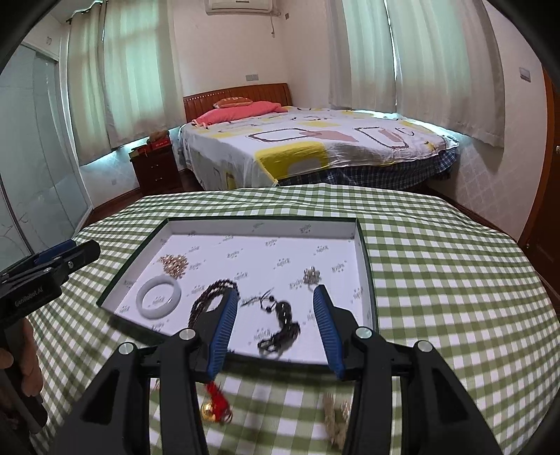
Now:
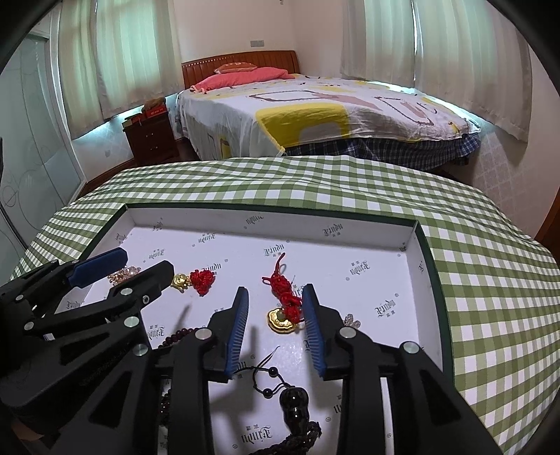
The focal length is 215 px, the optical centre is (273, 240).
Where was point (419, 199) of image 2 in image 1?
[376, 209]
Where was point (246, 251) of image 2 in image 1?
[254, 244]
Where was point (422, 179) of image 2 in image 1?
[383, 194]
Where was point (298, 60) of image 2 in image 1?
[290, 92]
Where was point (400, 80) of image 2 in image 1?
[383, 106]
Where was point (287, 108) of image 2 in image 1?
[278, 148]
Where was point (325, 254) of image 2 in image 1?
[301, 243]
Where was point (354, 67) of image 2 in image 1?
[341, 97]
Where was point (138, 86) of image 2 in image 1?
[143, 118]
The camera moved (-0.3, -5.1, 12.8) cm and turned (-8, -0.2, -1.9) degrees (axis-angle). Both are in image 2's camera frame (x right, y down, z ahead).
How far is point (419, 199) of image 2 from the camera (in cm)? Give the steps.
In image 1: (376, 209)
Lens distortion: too large to triangulate
Depth ~ 27.1 cm
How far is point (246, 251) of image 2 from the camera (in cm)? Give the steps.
In image 1: (254, 244)
Lens distortion: small
Without the rotation = (254, 244) rotated by (8, 0.2, 1.9) degrees = (255, 213)
Disparity in y = 213 - 251 = -38 px
Pixels from centre = 213 - 240 = -27 px
Depth = (focal length * move down - pixels from centre * move ahead) / disparity = (215 * (-5.1) - (-27) * 12.8) / (-38) = (-1096.5 - (-345.6)) / (-38) = -750.9 / (-38) = 19.8 cm
